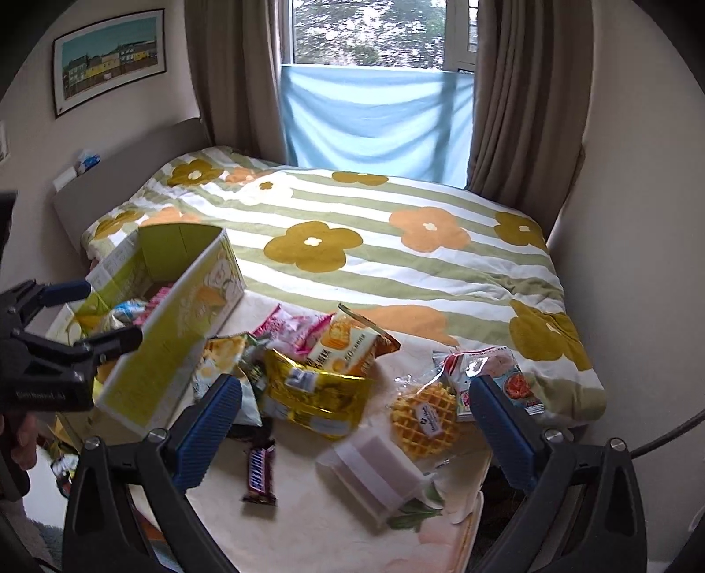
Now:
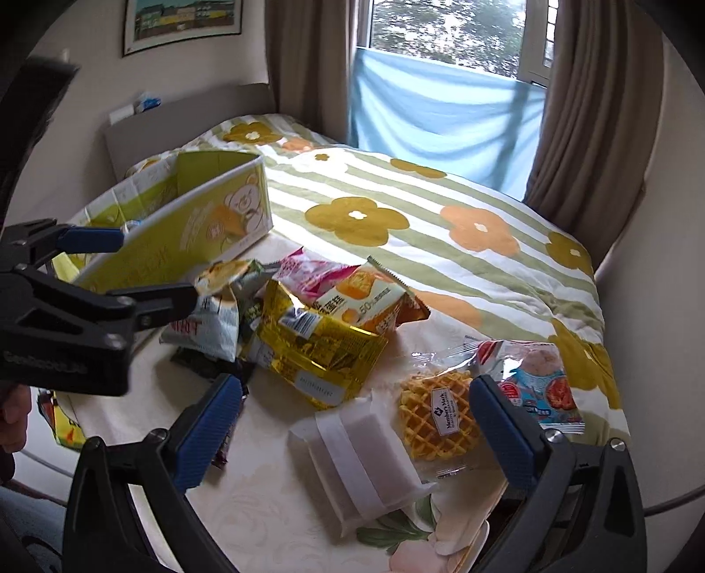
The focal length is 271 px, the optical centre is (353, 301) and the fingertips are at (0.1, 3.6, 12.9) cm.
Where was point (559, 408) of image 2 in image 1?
[518, 398]
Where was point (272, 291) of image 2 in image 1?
[271, 359]
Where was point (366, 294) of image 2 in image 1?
[346, 343]
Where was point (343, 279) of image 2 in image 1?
[324, 332]
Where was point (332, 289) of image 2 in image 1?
[317, 343]
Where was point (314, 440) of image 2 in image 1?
[338, 464]
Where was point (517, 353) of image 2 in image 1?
[476, 363]
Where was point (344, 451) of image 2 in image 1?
[362, 467]
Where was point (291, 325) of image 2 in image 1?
[296, 385]
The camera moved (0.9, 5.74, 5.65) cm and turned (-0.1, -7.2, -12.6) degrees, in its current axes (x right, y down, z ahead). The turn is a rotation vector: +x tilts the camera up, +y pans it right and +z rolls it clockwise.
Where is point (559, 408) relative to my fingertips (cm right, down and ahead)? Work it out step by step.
Match in image 1: (518, 398)
Lens distortion: too large to triangulate
Depth by eye ~ 16.8 cm
Right of the camera ~ 17.8 cm
Down from the camera ~ 9.2 cm
From the fingertips = (right, down, depth) - fingertips = (17.8, 9.2, 16.8) - (0.1, 3.6, 12.9) = (17.7, 5.6, 3.9) cm
Between the fingers? no
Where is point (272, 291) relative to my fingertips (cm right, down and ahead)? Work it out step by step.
Match in image 1: (271, 359)
Lens distortion: small
With the camera's turn undone = (271, 359) rotated by (0.1, 7.2, 12.6) degrees = (297, 342)
Parallax in y = 342 - 291 = 51 px
Pixels from centre = 342 - 301 = 41 px
Depth = (focal length * move down - pixels from centre * move ahead) / parallax = (271 * 5.74 - 41 * 5.65) / 51 = (1555.54 - 231.65) / 51 = 1323.89 / 51 = 26.0 cm
Right of the camera = (x - centre x) * depth / focal length = (272 - 353) * 26.0 / 271 = -7.8 cm
Down from the camera = (y - centre y) * depth / focal length = (291 - 301) * 26.0 / 271 = -1.0 cm
From the fingertips = (right, down, depth) - fingertips = (-7.8, -1.0, 26.0) - (0.1, 3.6, 12.9) = (-7.9, -4.6, 13.1) cm
Between the fingers? no
